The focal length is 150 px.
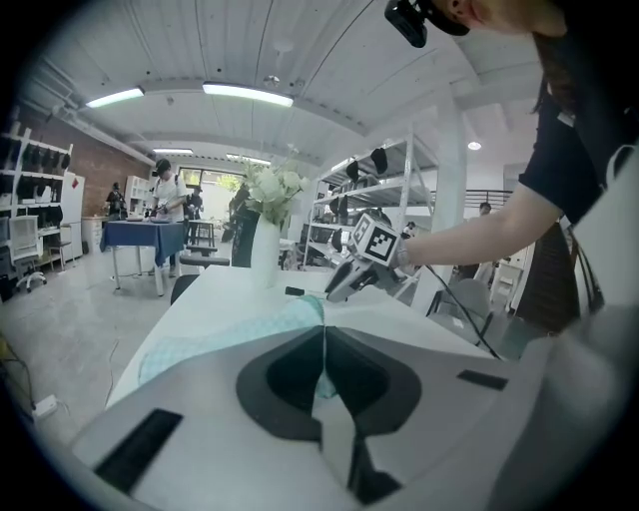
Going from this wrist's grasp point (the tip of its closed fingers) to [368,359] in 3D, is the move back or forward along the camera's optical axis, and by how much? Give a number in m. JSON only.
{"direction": "back", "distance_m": 0.043}

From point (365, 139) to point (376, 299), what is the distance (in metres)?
2.962

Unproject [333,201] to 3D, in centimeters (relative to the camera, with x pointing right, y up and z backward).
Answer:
(14.8, 70.8, -192.0)

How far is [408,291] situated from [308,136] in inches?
135.95

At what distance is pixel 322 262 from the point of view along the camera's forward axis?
3.572 m

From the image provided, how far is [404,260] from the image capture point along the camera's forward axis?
285mm

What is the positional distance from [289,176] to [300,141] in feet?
12.008

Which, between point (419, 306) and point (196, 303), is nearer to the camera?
point (196, 303)

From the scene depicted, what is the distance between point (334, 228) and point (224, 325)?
1.808 meters

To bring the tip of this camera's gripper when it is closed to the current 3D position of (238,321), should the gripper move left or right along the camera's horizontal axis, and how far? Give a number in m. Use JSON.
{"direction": "left", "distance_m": 0.162}

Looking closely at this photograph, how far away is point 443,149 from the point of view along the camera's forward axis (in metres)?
1.067

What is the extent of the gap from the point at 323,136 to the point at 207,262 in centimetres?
332.7

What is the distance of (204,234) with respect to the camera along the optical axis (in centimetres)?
337.2

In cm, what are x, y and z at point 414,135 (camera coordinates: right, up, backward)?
(80.3, 104.6, -98.9)

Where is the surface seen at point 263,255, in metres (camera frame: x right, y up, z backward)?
(-0.150, -0.001, -0.364)

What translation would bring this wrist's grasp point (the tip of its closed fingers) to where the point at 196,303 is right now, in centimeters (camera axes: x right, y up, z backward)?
(-26.8, -4.8, -13.9)

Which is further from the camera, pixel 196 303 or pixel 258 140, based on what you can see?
pixel 258 140

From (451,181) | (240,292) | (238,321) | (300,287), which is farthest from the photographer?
(451,181)

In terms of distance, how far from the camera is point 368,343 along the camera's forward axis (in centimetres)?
7.7

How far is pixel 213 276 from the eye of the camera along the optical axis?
0.382 meters

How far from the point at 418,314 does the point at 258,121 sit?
3.683 metres

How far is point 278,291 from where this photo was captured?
1.279ft

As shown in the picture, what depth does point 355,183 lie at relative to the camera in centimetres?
176.9

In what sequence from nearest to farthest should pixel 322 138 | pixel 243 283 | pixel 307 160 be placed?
pixel 243 283
pixel 322 138
pixel 307 160

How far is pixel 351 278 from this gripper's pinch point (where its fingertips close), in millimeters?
188

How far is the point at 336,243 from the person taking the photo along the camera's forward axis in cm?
185.0
